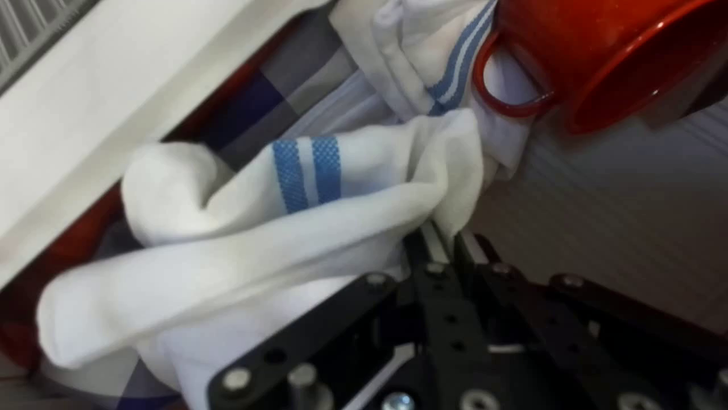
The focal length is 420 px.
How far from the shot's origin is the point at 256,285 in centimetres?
14.2

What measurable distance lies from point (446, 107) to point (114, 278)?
17.8 cm

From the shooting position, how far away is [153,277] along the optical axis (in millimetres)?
138

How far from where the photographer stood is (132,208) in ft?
0.488

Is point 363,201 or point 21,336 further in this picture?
point 21,336

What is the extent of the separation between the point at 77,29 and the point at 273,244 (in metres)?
0.132

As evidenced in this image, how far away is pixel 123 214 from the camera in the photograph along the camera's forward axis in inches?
7.78

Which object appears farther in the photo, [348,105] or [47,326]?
[348,105]

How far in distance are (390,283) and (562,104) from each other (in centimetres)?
16.6

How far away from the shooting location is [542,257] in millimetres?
392

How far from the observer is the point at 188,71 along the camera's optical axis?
15.5 centimetres

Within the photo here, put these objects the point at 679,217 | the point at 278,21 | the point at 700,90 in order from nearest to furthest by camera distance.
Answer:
1. the point at 278,21
2. the point at 700,90
3. the point at 679,217

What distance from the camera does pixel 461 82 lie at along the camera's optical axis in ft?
0.767

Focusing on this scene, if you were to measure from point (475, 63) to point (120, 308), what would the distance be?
223mm

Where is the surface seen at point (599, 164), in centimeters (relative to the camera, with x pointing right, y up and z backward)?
(21.8, 3.9, -38.8)

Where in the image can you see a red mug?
(545, 40)

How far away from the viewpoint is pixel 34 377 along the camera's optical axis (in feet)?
0.608

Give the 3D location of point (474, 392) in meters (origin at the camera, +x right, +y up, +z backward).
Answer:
(0.019, -0.033, -0.074)
